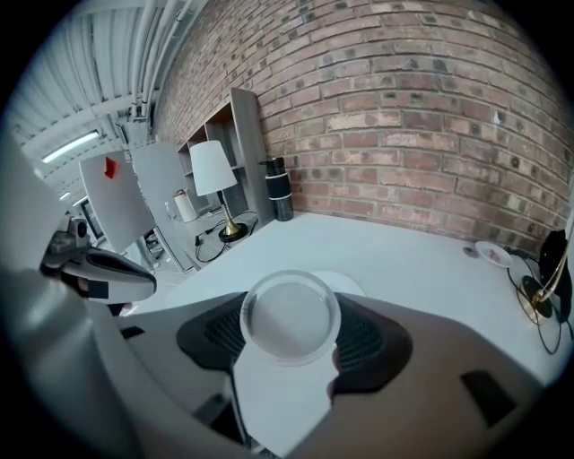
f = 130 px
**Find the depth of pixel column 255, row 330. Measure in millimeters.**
Somewhere near 77 mm.

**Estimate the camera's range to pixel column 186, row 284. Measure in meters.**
About 0.309 m from the camera.

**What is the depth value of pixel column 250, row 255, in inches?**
15.5 in.

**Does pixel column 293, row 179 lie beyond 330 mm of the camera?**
yes

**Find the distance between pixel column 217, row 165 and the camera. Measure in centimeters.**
Approximately 40.1 cm.

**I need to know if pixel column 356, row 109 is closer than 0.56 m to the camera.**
yes

